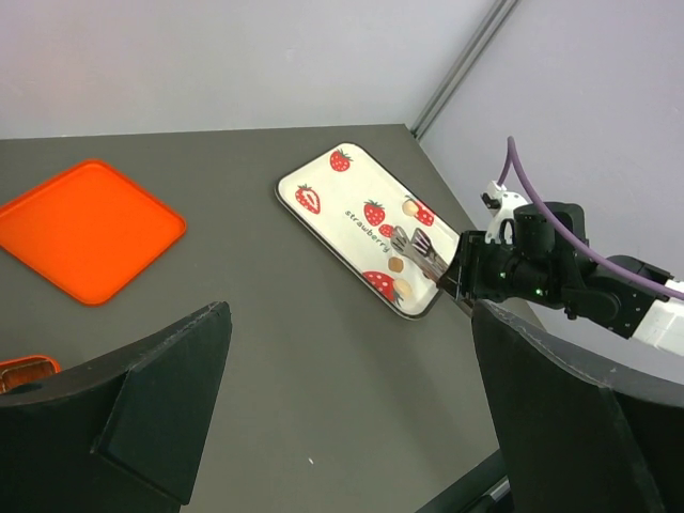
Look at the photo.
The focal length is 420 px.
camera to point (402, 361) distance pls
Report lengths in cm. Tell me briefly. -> Estimated at 66.3 centimetres.
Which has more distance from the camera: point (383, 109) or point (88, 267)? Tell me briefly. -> The farther one is point (383, 109).
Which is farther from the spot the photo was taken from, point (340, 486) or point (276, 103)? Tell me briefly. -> Point (276, 103) is deeper.
